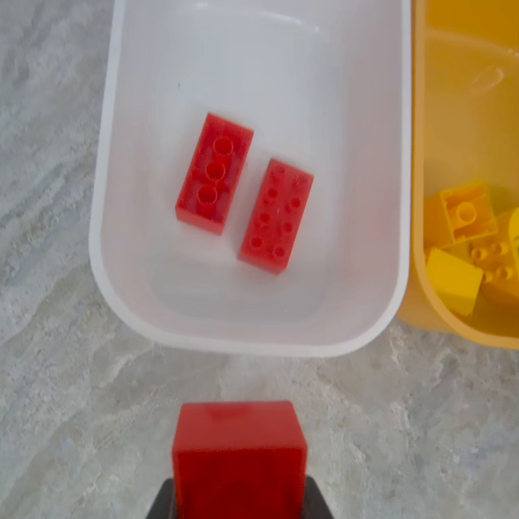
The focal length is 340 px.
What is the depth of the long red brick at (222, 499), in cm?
8.1
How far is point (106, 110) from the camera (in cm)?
16.6
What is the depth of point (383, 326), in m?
0.173
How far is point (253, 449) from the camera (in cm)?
7.8
